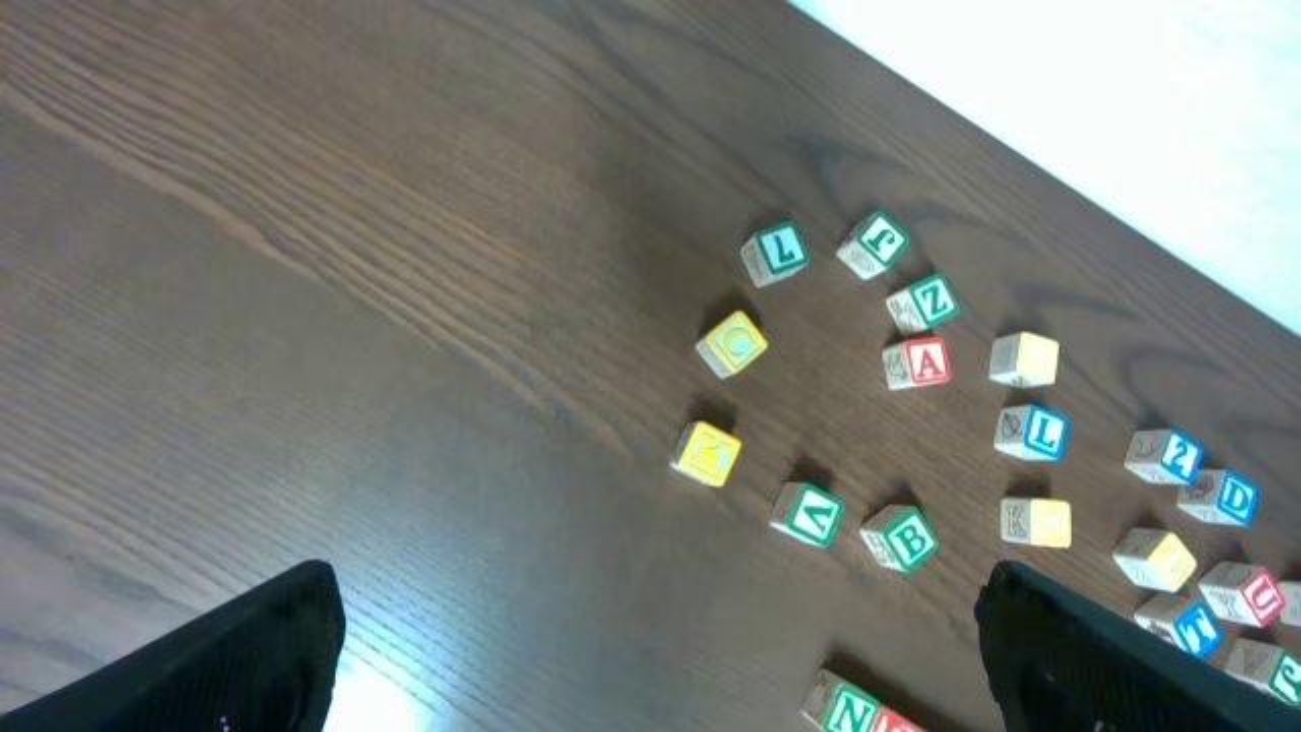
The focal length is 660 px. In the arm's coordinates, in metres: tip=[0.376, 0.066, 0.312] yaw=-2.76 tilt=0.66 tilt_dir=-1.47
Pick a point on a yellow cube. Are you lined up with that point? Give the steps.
Yellow cube: at (706, 450)
Spot straight below the gripper: (542, 511)
Offset right in the image ≈ 0.095 m
Offset up in the image ≈ 0.037 m
Image right, in the arm's axes = (cos(yaw), sin(yaw)) = (cos(-2.76), sin(-2.76)) = (-0.928, -0.372)
Image up, in the arm's axes = (-sin(yaw), cos(yaw)) = (0.372, -0.928)
Move = offset right × image right + offset up × image up = 0.095 × (-0.928, -0.372) + 0.037 × (0.372, -0.928) = (-0.074, -0.070) m
New position = tip + move = (0.376, 0.066) + (-0.074, -0.070) = (0.302, -0.004) m
Length of the move = √((-0.074)² + (-0.070)²) = 0.102 m
Lined up (within 0.02 m)? 0.102 ≥ 0.02, so no
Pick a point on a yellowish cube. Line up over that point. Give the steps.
Yellowish cube: at (1023, 358)
Spot straight below the gripper: (542, 511)
Offset right in the image ≈ 0.319 m
Offset up in the image ≈ 0.103 m
Image right, in the arm's axes = (cos(yaw), sin(yaw)) = (cos(-2.76), sin(-2.76)) = (-0.928, -0.372)
Image up, in the arm's axes = (-sin(yaw), cos(yaw)) = (0.372, -0.928)
Move = offset right × image right + offset up × image up = 0.319 × (-0.928, -0.372) + 0.103 × (0.372, -0.928) = (-0.258, -0.214) m
New position = tip + move = (0.376, 0.066) + (-0.258, -0.214) = (0.118, -0.148) m
Length of the move = √((-0.258)² + (-0.214)²) = 0.335 m
Lined up before moving (within 0.02 m)? 0.335 ≥ 0.02, so no
